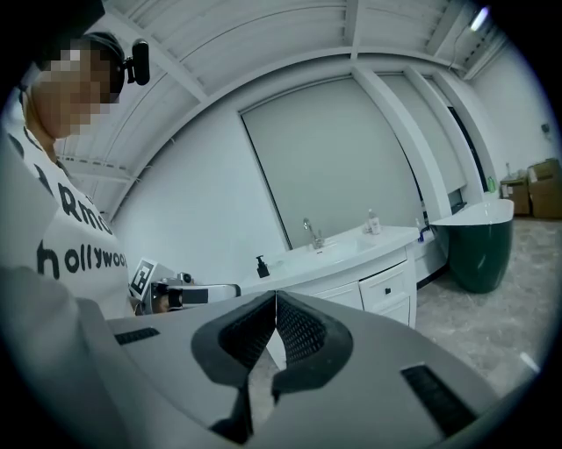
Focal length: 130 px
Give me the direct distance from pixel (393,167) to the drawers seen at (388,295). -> 49.4 inches.
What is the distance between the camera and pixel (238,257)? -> 49.3 inches.
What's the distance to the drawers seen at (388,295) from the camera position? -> 21.1 inches.
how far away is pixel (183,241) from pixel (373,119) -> 103.6 inches.
